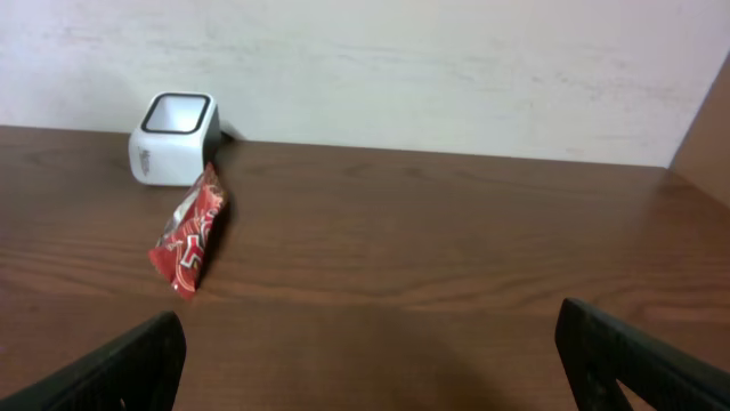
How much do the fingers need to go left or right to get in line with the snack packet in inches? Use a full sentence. The arm's lateral step to align the jaws with the snack packet is 6 inches to the left.
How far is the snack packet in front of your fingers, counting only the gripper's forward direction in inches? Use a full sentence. Ignoring sideways offset, the snack packet is ahead of the fingertips along the tool axis by 8 inches.
